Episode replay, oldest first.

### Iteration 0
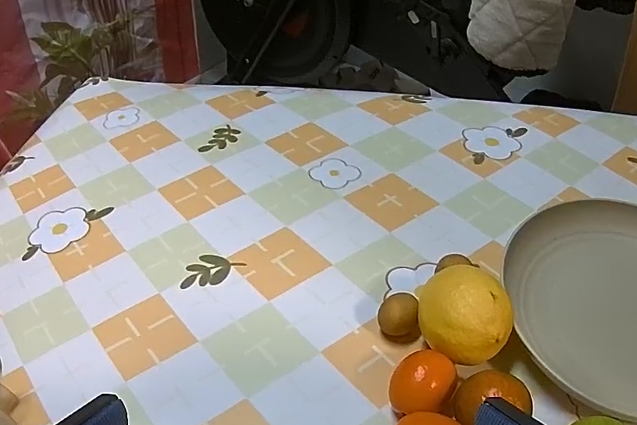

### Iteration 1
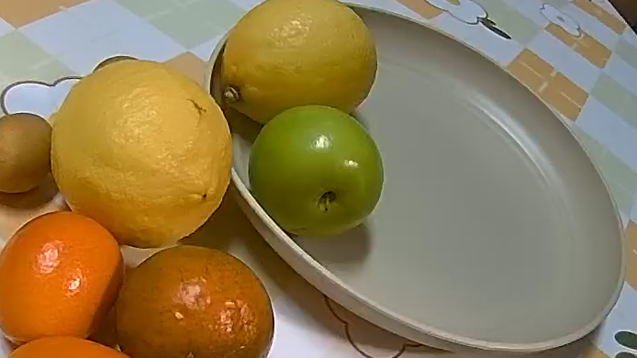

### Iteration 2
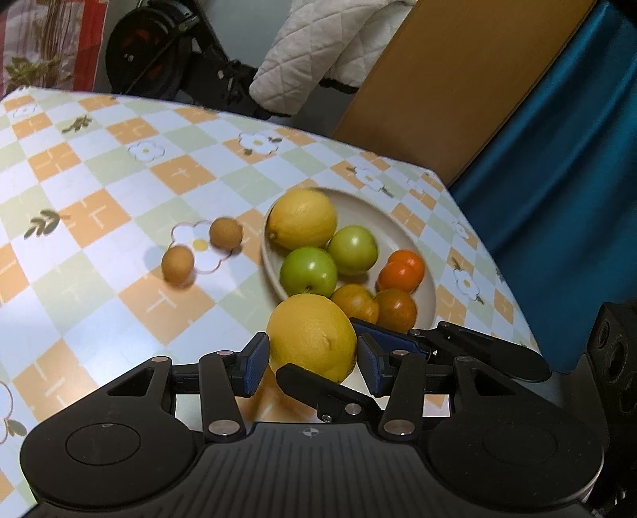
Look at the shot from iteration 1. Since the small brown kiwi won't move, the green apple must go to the left in the image to meet it.
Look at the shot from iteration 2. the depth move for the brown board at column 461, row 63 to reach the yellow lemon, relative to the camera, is closer
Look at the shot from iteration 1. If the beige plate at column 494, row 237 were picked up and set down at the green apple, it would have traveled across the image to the left.
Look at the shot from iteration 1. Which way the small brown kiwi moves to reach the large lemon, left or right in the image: right.
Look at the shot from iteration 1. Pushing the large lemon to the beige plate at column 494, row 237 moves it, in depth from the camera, farther
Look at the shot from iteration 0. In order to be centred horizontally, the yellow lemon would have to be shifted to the left.
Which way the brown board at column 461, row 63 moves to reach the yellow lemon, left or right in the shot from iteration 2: left.
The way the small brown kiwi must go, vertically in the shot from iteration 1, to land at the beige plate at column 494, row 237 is down.
